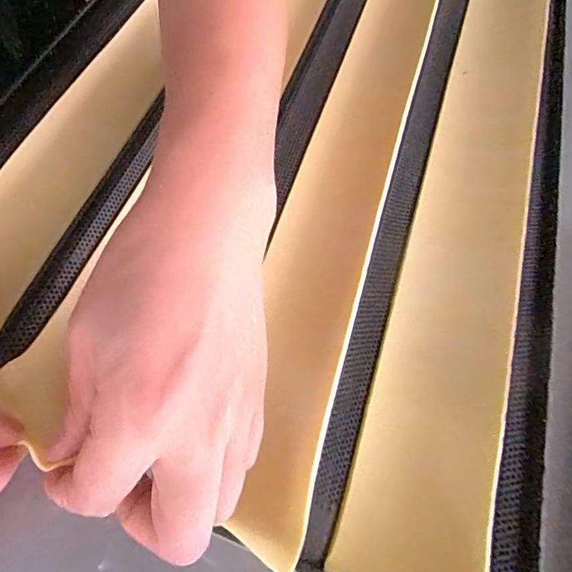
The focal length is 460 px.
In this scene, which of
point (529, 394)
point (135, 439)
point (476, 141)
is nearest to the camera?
point (135, 439)

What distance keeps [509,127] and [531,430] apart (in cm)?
22.3

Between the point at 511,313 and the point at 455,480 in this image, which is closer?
the point at 455,480

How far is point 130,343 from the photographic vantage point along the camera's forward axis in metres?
0.171

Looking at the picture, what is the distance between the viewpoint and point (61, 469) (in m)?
0.200

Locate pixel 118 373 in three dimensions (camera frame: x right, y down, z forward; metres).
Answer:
(-0.063, 0.032, 0.168)

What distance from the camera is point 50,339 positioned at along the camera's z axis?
0.841 ft

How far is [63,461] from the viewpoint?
20.3cm

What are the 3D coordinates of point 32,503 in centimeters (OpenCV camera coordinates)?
(-13.5, 11.4, 24.0)

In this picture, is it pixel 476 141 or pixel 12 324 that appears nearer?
pixel 12 324

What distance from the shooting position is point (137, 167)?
300 mm

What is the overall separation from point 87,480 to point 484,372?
21.8cm

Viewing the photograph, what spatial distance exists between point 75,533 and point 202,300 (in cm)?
15.3

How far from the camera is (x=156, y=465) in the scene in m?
0.186

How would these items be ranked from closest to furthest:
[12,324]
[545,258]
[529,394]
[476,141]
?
[12,324]
[529,394]
[545,258]
[476,141]

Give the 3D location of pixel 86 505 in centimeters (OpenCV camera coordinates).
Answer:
(-7.8, 8.4, 17.8)

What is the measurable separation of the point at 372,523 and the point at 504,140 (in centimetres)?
28.5

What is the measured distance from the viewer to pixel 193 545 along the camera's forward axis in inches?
7.42

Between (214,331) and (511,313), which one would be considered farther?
(511,313)

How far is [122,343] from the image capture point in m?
0.172

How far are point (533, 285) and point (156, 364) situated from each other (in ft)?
0.851

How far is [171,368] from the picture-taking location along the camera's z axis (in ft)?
0.563

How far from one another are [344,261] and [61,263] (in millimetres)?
178
